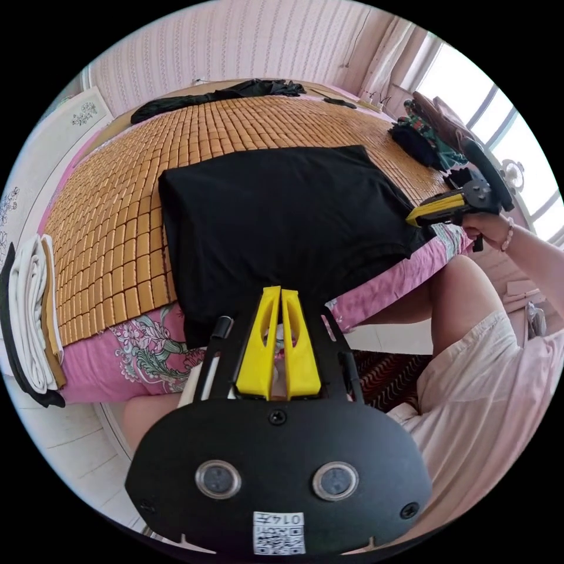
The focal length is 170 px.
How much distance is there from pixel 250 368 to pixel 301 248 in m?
0.187

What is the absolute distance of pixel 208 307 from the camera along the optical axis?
0.182 meters

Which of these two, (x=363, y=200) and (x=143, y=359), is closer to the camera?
(x=143, y=359)

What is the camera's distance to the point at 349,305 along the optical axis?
0.798ft

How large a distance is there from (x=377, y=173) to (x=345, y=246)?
271 mm

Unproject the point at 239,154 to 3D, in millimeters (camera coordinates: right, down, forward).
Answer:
(-91, -269, 263)

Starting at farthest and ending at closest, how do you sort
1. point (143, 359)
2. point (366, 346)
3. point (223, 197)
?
1. point (366, 346)
2. point (223, 197)
3. point (143, 359)

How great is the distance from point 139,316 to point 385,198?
504 mm

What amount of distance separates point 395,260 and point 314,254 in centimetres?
16.2

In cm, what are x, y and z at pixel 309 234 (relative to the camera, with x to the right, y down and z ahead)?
(3.7, -7.9, 23.5)

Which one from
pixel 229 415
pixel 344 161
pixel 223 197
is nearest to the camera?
pixel 229 415

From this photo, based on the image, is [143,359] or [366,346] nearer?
[143,359]

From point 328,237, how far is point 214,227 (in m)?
0.167

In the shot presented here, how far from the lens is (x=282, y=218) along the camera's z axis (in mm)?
235

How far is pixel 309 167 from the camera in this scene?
0.286 m

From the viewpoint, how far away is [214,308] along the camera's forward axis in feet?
0.605

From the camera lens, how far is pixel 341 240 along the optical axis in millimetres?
241

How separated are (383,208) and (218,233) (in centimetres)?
31.4

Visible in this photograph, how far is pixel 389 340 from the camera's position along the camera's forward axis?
0.853 metres

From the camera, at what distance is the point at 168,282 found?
7.70 inches

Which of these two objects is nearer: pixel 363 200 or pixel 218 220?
pixel 218 220

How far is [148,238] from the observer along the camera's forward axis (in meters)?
0.208

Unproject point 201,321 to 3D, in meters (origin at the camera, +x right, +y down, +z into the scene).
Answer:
(-0.096, 0.039, 0.176)
